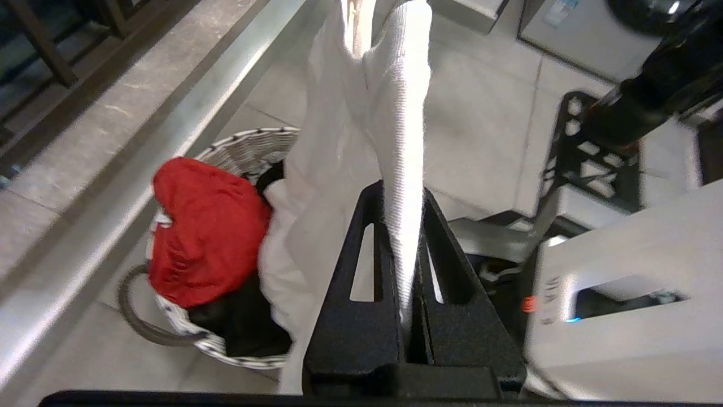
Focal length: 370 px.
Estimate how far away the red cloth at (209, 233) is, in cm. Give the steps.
Physical size ≈ 19.1 cm
Edges: (206, 302), (213, 166)
Size in pixels = √((213 - 206)² + (302 - 166)²) = 136 px
Depth = focal length × physical size / size in pixels = 370 × 19.1 / 136 = 52.0 cm
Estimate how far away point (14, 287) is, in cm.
53.0
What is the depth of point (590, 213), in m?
0.50
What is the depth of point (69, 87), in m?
0.57
